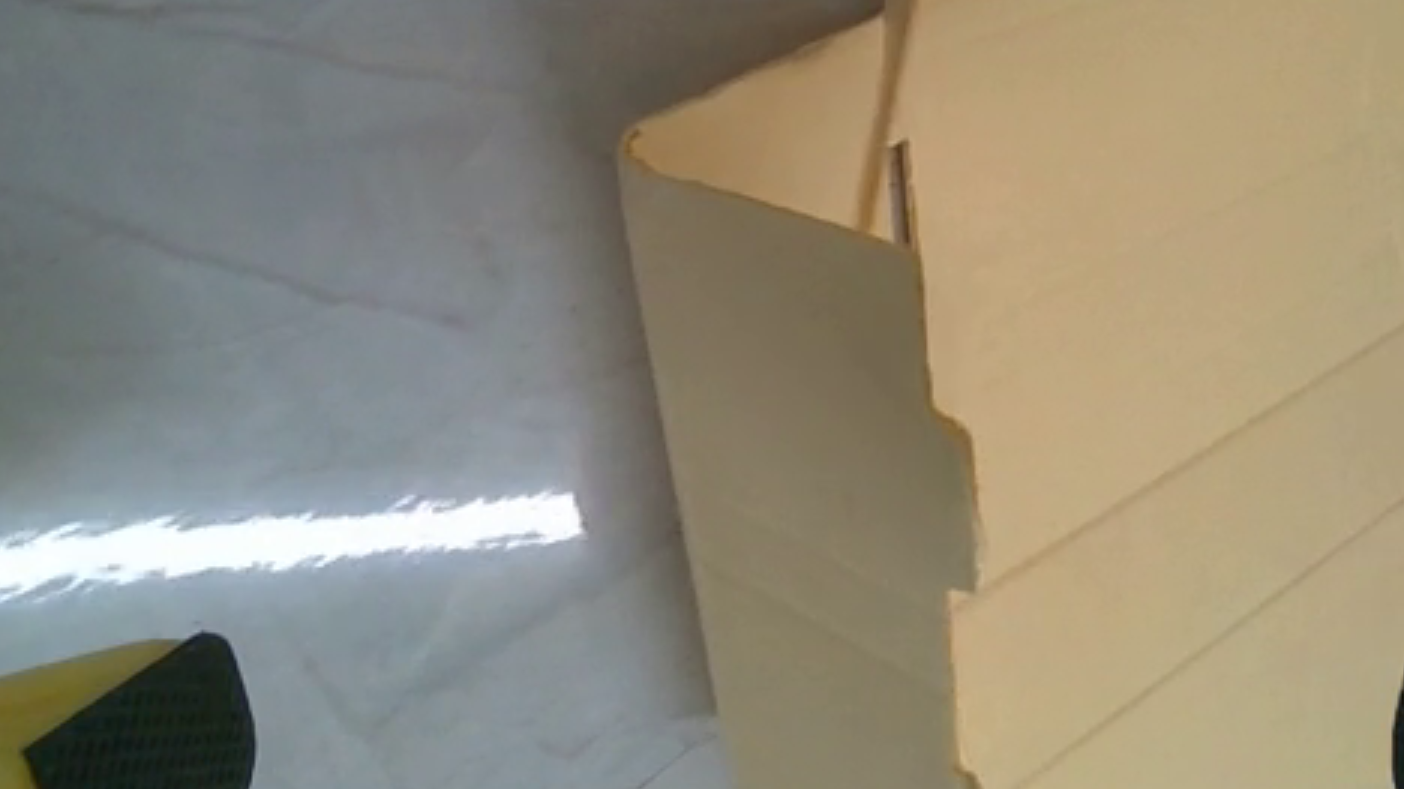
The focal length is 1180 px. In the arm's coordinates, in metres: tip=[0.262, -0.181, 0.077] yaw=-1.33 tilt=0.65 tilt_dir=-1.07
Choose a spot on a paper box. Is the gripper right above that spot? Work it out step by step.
Paper box: at (1072, 373)
Spot straight below the gripper: (512, 436)
Offset right in the picture ≈ 0.091 m
Offset up in the picture ≈ -0.013 m (measured in the arm's xy plane; from this camera angle, the point appears above the landing spot)
Picture right, in the arm's axes = (cos(yaw), sin(yaw)) = (cos(-1.33), sin(-1.33)) = (0.238, -0.971)
Picture up, in the arm's axes = (-sin(yaw), cos(yaw)) = (0.971, 0.238)
Move = offset right × picture right + offset up × picture up = 0.091 × (0.238, -0.971) + (-0.013) × (0.971, 0.238) = (0.009, -0.091) m
Goal = tip + move = (0.262, -0.181) + (0.009, -0.091) = (0.271, -0.272) m
Distance to move = √(0.009² + (-0.091)²) = 0.091 m
Lined up (within 0.02 m)? 0.091 ≥ 0.02, so no
